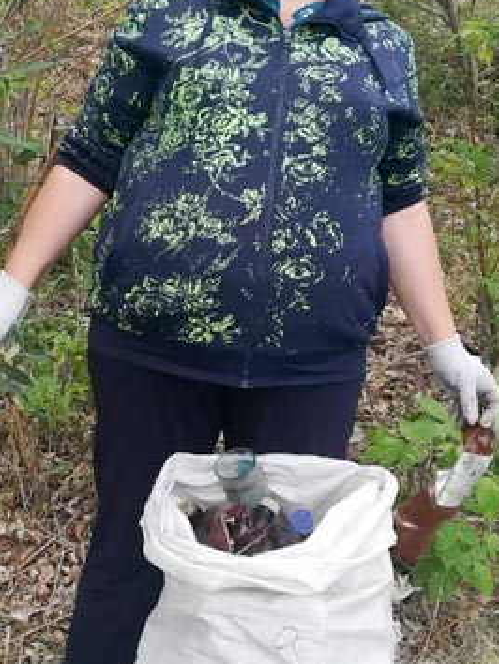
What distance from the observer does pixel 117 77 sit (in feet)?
5.41

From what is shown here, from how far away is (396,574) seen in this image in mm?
2534

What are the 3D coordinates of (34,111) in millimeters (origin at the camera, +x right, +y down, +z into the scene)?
(-552, -566, 2735)

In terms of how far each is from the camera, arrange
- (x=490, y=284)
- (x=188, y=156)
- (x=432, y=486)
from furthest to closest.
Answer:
(x=490, y=284) > (x=432, y=486) > (x=188, y=156)

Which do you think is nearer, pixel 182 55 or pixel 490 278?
pixel 182 55

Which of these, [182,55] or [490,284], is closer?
[182,55]

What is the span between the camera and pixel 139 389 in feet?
5.65

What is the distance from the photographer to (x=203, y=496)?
1699 millimetres

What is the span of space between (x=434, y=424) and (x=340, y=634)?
725 millimetres

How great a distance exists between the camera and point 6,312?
1710mm

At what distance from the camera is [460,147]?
2854 mm

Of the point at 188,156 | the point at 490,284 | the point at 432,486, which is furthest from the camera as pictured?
the point at 490,284

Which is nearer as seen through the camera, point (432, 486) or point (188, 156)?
point (188, 156)

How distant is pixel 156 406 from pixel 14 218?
77cm

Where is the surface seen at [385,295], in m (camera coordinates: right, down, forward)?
(0.22, -0.06, 1.77)

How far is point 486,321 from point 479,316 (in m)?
0.12

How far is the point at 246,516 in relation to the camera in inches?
66.1

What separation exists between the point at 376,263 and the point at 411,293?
23 centimetres

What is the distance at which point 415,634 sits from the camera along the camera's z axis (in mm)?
2425

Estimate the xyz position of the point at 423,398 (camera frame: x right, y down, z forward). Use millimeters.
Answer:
(361, 139, 2231)

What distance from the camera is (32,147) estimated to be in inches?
85.2

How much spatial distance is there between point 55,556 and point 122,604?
0.71 meters

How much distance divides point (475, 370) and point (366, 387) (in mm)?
1295
